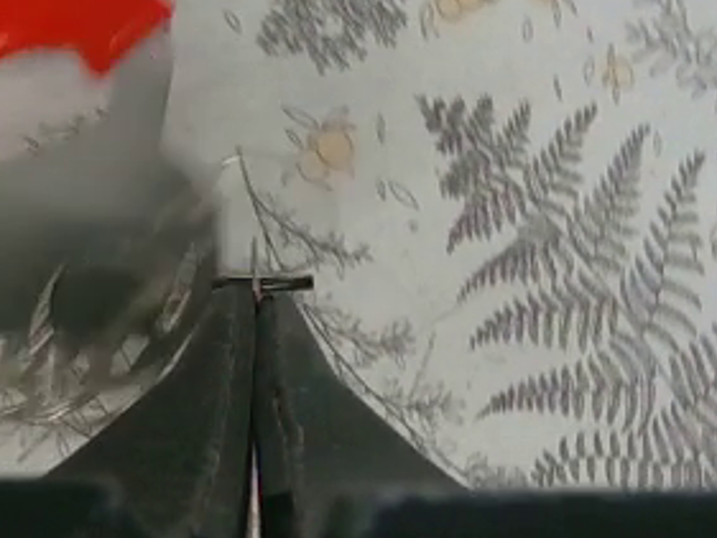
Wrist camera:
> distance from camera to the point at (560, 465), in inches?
I'd say 10.7 inches.
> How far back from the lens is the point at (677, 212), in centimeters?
I'd estimate 28.9 centimeters.
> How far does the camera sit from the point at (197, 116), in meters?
It's about 0.238 meters away.
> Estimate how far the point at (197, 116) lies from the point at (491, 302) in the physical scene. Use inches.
Estimated: 3.5 inches.
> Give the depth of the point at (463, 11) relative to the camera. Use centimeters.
Somewhere near 26.7 centimeters.
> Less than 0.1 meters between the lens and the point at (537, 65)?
no
